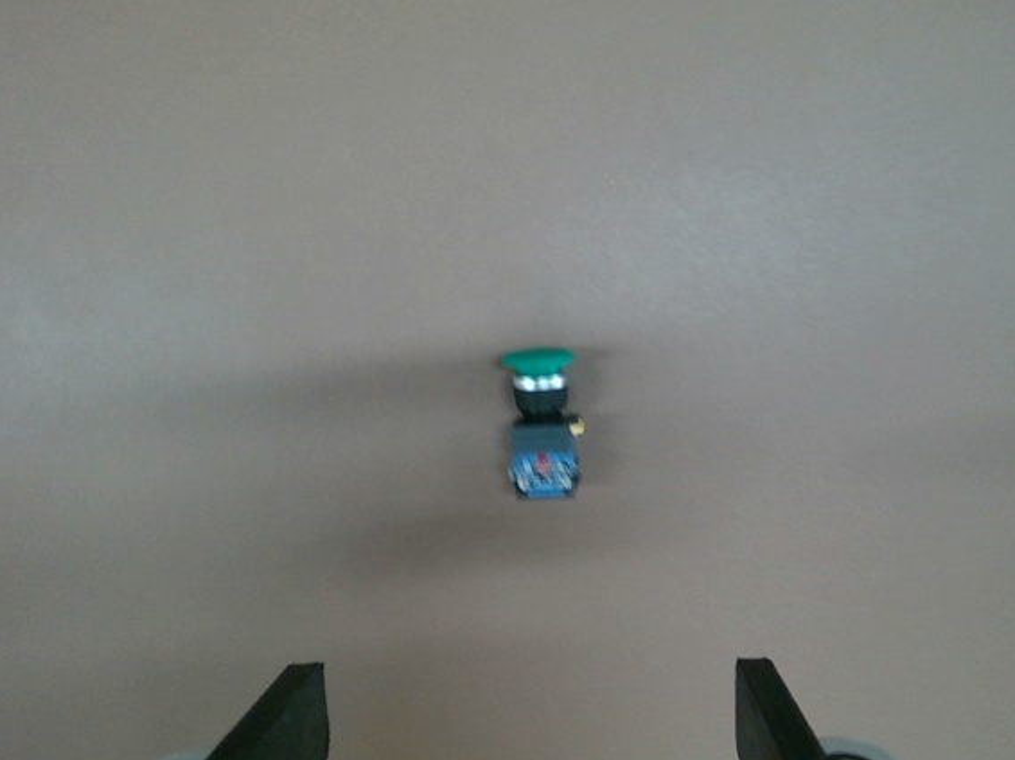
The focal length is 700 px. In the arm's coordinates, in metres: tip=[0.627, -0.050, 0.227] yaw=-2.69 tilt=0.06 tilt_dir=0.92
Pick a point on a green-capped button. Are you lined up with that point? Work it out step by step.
Green-capped button: pixel (534, 362)
Where the gripper would land: (574, 474)
Gap right in the picture: about -0.021 m
Gap up in the picture: about 0.060 m
Picture right, in the arm's axes = (cos(yaw), sin(yaw)) = (cos(-2.69), sin(-2.69)) = (-0.900, -0.436)
Picture up, in the arm's axes = (-sin(yaw), cos(yaw)) = (0.436, -0.900)
Move = gap right * picture right + gap up * picture up = -0.021 * (-0.900, -0.436) + 0.060 * (0.436, -0.900) = (0.045, -0.045) m
Goal = tip + move = (0.627, -0.050) + (0.045, -0.045) = (0.672, -0.095) m
Distance to move = sqrt(0.045^2 + (-0.045)^2) = 0.064 m
Lined up (within 0.02 m)? 0.064 >= 0.02, so no
